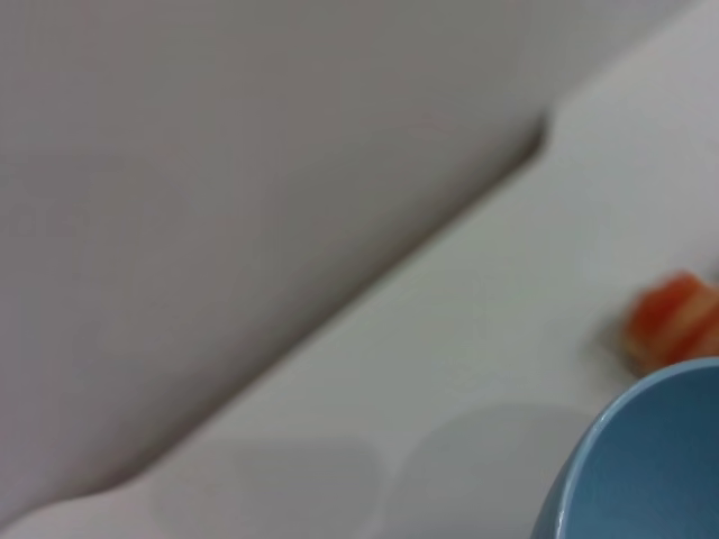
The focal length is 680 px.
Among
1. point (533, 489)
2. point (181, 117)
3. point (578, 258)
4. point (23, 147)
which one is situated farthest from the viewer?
point (578, 258)

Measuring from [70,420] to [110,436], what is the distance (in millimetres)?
34

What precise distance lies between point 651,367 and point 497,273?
0.09m

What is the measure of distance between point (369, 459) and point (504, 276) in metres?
0.13

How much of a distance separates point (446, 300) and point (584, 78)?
8.34 inches

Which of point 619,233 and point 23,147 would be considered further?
point 619,233

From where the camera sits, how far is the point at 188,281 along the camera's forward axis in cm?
31.9

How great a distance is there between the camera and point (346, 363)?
0.35 meters

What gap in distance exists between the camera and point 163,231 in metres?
0.29

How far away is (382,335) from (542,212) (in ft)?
0.41

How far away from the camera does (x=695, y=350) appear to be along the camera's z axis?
31.1cm

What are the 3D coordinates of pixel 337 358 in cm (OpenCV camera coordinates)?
(-0.7, 4.5, 35.5)

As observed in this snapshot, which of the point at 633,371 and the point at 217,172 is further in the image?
the point at 633,371

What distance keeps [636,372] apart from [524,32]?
21.2 centimetres

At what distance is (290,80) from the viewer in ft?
0.95

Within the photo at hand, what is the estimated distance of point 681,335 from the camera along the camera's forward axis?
0.31m

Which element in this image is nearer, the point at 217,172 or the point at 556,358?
the point at 217,172

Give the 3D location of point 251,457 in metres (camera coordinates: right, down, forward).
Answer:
(-0.048, 0.088, 0.326)

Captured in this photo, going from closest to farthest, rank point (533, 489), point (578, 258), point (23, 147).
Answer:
point (23, 147) < point (533, 489) < point (578, 258)

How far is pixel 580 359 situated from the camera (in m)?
0.35

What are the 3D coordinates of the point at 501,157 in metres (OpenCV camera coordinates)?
(0.102, -0.079, 0.469)

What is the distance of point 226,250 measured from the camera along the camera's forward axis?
1.072ft

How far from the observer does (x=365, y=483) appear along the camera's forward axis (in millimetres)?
316
